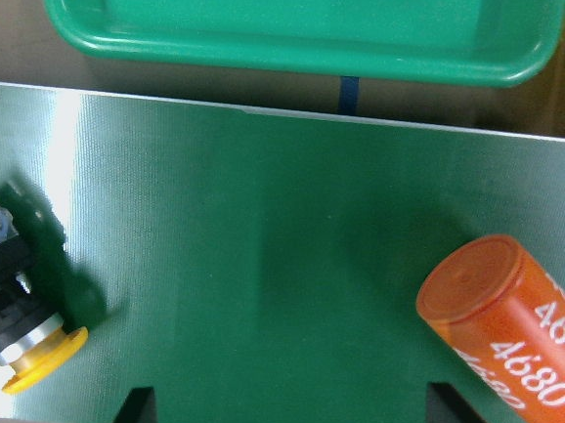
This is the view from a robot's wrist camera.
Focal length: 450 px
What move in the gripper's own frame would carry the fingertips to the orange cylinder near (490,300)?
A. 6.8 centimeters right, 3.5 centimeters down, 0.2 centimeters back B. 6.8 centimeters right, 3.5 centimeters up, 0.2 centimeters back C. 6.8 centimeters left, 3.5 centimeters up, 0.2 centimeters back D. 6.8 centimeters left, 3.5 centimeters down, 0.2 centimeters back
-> B
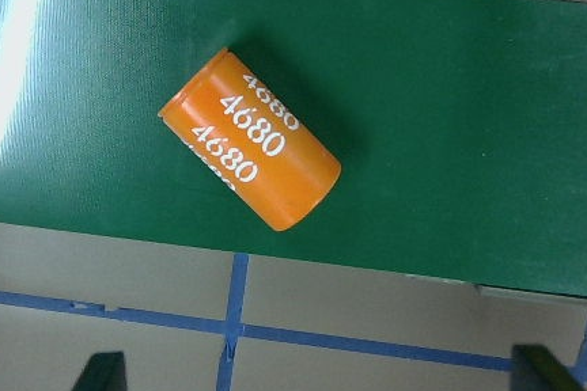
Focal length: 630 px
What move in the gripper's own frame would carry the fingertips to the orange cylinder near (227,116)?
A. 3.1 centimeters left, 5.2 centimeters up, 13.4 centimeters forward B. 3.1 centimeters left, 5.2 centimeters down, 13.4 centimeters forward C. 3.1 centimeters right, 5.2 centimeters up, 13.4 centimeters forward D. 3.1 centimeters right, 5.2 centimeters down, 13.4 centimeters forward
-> A
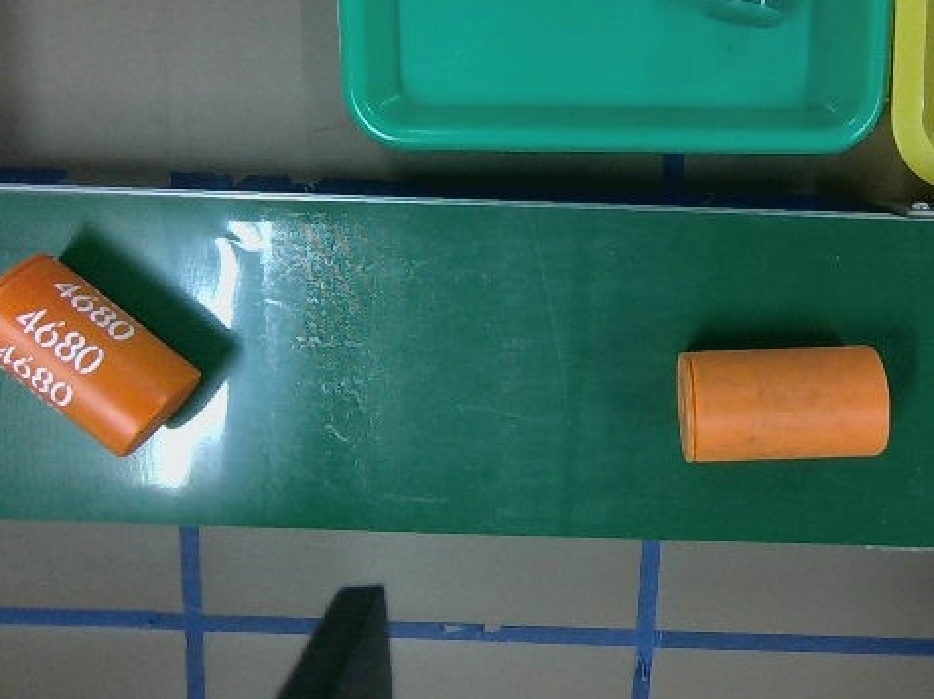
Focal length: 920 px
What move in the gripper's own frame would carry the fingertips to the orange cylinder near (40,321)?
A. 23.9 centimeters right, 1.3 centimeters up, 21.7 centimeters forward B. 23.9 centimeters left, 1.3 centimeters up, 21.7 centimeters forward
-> B
